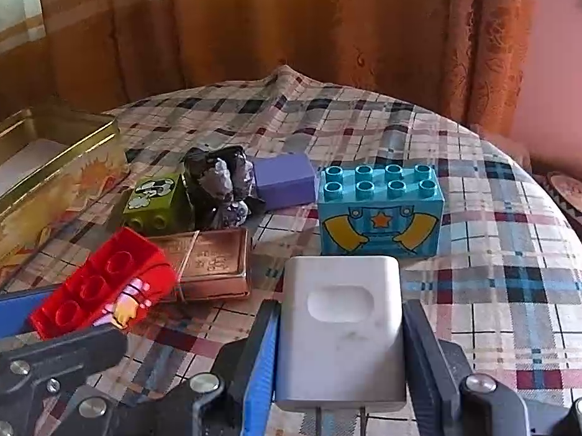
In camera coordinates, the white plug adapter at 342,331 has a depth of 10.4 cm.
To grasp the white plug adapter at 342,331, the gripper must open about 3.5 cm.
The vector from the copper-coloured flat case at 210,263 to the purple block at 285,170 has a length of 8.8 cm.
